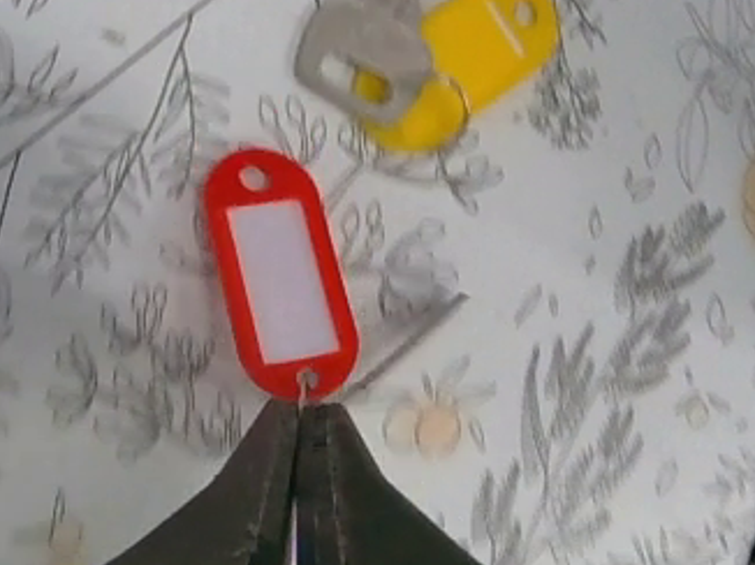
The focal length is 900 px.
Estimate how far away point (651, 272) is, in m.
0.203
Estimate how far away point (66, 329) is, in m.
0.164
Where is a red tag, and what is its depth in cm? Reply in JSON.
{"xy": [292, 320], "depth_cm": 16.6}
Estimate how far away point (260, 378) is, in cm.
16.6
